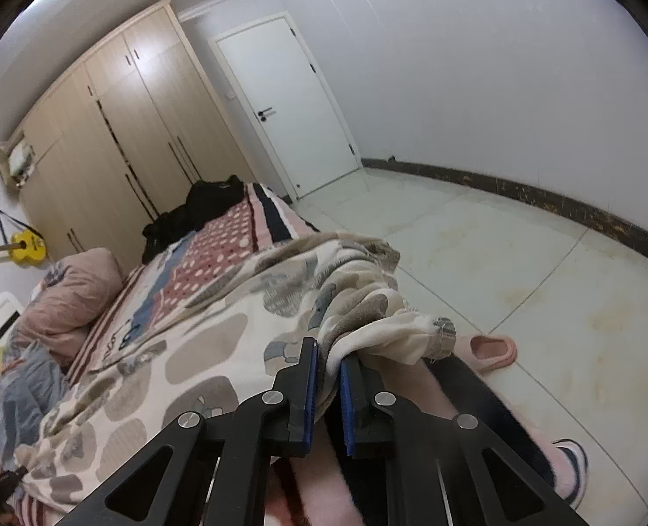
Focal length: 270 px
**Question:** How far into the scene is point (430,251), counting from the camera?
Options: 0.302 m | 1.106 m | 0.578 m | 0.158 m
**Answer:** 1.106 m

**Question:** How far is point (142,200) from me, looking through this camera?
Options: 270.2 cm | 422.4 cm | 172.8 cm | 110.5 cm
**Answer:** 172.8 cm

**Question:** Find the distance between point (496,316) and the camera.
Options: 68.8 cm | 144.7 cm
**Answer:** 68.8 cm

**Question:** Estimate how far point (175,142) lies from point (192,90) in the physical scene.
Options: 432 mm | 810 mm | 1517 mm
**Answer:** 432 mm

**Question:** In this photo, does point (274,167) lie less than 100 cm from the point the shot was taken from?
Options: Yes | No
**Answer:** No

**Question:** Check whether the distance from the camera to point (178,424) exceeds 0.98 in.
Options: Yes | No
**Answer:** Yes

